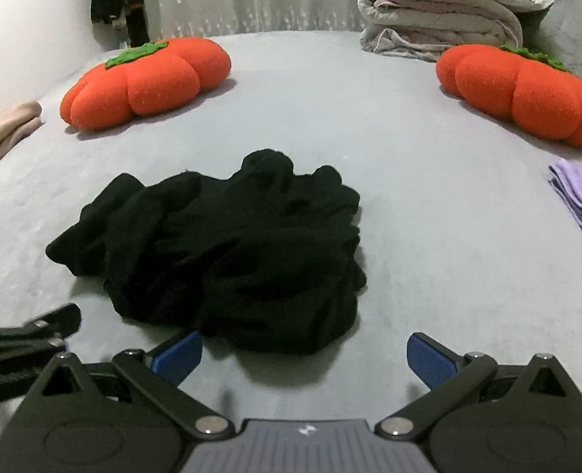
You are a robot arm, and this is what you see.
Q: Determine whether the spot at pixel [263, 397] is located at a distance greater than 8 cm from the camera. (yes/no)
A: Yes
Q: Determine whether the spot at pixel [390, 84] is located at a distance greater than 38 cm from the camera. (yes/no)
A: Yes
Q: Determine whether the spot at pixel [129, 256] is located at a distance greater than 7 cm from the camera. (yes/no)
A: Yes
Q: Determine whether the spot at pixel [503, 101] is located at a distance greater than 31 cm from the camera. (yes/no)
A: Yes
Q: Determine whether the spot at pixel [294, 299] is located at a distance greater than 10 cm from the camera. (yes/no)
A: Yes
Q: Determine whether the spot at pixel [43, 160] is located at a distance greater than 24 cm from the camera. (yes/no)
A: Yes
